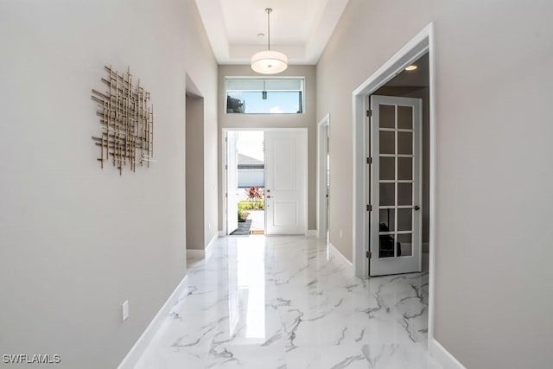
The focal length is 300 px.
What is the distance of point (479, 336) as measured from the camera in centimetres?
165

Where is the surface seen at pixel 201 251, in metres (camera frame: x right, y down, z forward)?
(-1.16, 1.03, 4.58)

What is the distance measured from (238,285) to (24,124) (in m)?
2.83

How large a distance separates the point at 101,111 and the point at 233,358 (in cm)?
180

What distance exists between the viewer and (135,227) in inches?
80.2

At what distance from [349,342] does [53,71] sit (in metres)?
2.47

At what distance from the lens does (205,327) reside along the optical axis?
2502 mm

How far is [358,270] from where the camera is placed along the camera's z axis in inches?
146

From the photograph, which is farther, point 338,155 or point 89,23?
point 338,155

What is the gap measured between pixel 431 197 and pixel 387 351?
116cm

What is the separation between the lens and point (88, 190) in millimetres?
1461

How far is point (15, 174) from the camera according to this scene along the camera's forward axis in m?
1.01

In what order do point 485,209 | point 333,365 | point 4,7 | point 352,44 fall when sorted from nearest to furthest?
point 4,7, point 485,209, point 333,365, point 352,44

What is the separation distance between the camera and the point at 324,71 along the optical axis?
17.7 ft

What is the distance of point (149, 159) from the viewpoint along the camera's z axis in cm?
232

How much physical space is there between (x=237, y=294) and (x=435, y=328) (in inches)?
75.8

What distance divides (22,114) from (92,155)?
46 cm

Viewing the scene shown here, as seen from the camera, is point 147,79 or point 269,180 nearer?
point 147,79

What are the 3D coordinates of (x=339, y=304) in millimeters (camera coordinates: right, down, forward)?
(625, 1199, 2949)

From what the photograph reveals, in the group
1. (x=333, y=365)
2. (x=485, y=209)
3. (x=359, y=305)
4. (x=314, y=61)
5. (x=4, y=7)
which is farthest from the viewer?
(x=314, y=61)

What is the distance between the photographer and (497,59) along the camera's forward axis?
1505 mm

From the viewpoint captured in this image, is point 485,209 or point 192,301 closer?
point 485,209

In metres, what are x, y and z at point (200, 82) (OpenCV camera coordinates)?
(-1.13, -1.50, 4.35)
